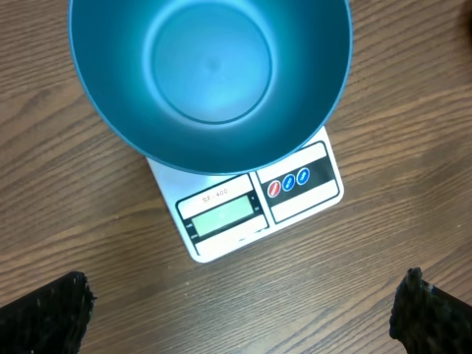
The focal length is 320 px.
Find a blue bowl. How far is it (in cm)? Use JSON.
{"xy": [212, 75], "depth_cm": 25.0}
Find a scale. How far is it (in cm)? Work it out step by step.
Location: (230, 209)
Edge pixels: (171, 213), (331, 149)
Size in the image = sqrt((331 - 171)^2 + (213 - 149)^2) = 172 px
Actual size ≈ 15.1 cm
Depth = focal length * actual size / size in the image = 320 * 15.1 / 172 = 28.1 cm
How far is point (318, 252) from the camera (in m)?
0.314
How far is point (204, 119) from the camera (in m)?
0.251
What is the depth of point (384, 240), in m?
0.325
